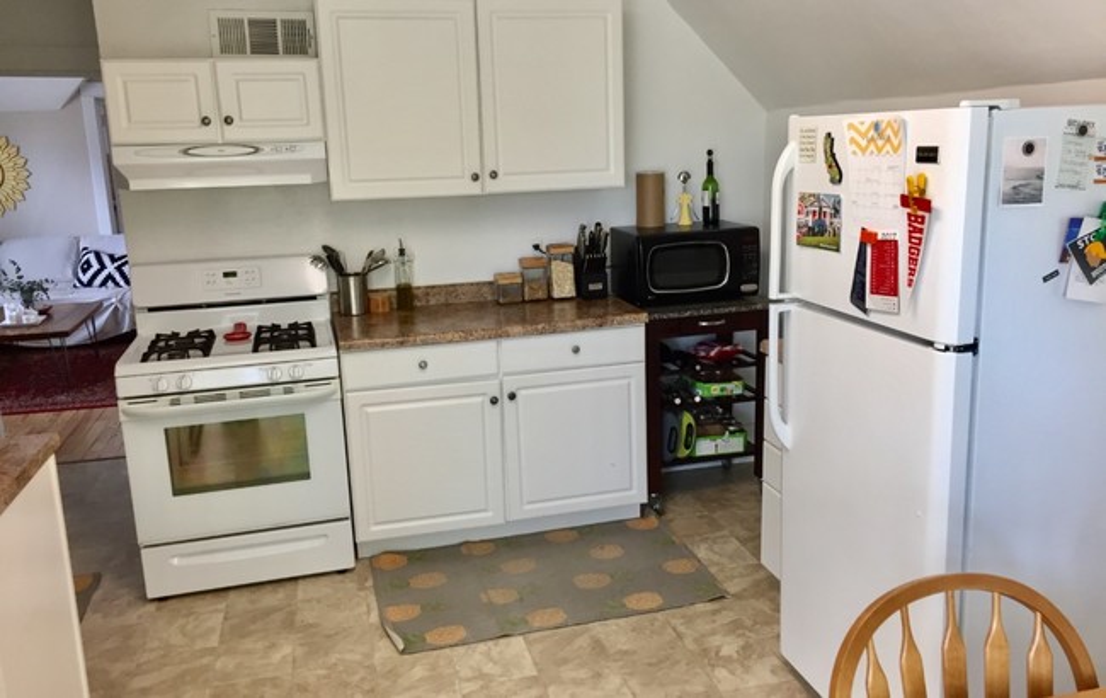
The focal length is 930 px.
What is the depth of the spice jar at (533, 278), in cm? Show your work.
Endpoints: (532, 255), (537, 301)
Actual size ~ 19.4 cm
Size in the image = sqrt((537 - 532)**2 + (301 - 255)**2) = 46 px
Depth = focal length * actual size / size in the image = 930 * 19.4 / 46 = 392.2 cm
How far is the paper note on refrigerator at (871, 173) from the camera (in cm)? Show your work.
Endpoints: (877, 115), (874, 231)
Actual size ~ 25.2 cm
Size in the image = sqrt((877 - 874)**2 + (231 - 115)**2) = 116 px
Depth = focal length * actual size / size in the image = 930 * 25.2 / 116 = 202.0 cm
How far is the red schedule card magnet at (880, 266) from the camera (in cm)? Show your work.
Endpoints: (880, 232), (881, 313)
Actual size ~ 17.5 cm
Size in the image = sqrt((881 - 880)**2 + (313 - 232)**2) = 81 px
Depth = focal length * actual size / size in the image = 930 * 17.5 / 81 = 200.9 cm
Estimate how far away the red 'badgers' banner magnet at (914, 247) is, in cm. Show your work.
Endpoints: (907, 194), (913, 289)
Actual size ~ 19.4 cm
Size in the image = sqrt((913 - 907)**2 + (289 - 194)**2) = 95 px
Depth = focal length * actual size / size in the image = 930 * 19.4 / 95 = 189.9 cm
